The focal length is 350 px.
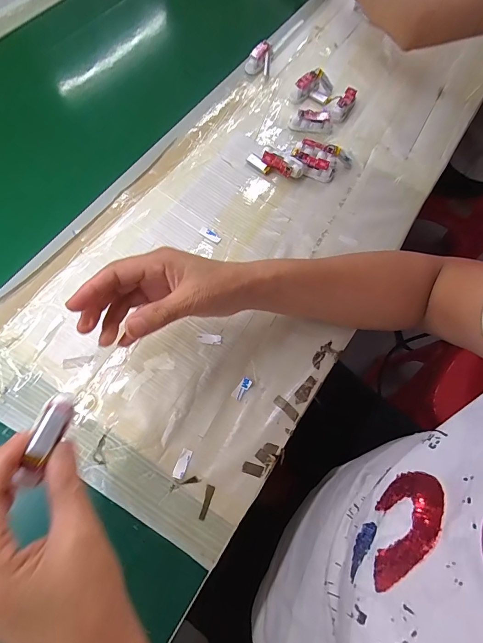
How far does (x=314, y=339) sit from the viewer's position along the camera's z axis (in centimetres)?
39.2

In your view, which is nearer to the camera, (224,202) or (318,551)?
(318,551)

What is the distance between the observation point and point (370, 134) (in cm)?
51.7

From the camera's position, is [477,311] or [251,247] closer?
[477,311]

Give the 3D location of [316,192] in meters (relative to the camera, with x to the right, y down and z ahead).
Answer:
(0.099, -0.172, 0.472)

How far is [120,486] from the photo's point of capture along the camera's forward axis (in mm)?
326

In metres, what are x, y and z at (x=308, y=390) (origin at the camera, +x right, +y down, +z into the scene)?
(0.070, 0.072, 0.372)

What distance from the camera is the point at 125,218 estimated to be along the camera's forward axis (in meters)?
0.422

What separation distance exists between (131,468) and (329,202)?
0.390 meters

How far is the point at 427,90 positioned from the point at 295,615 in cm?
81.2

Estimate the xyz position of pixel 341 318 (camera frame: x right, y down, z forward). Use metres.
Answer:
(0.106, -0.003, 0.376)

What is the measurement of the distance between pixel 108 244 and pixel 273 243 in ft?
0.637

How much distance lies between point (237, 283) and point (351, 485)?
27.3 centimetres

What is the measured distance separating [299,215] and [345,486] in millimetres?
333

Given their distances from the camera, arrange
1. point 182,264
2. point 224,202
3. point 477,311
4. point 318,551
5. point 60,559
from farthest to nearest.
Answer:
1. point 224,202
2. point 318,551
3. point 477,311
4. point 182,264
5. point 60,559

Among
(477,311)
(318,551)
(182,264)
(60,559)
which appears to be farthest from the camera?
(318,551)

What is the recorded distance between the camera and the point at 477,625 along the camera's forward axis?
0.633 ft

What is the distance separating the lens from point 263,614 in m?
0.397

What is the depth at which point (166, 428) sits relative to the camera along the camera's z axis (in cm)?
34.7

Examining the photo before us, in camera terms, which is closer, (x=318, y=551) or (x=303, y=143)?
(x=318, y=551)

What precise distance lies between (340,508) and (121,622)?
26.3 cm

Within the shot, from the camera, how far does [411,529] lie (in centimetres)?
26.3

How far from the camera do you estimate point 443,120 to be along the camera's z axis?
0.527 metres
